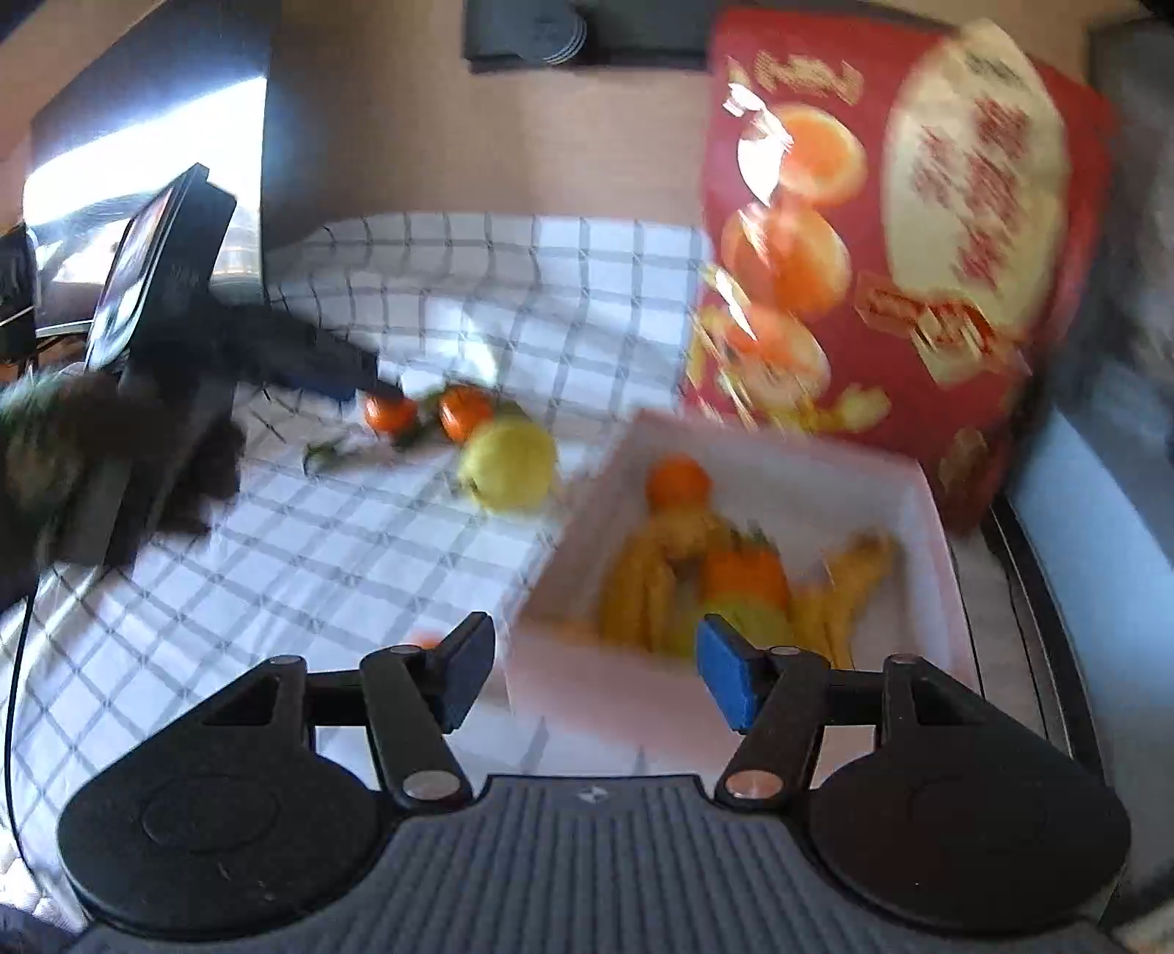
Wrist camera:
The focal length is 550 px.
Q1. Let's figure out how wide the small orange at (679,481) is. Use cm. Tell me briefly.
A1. The small orange at (679,481): about 4.0 centimetres.

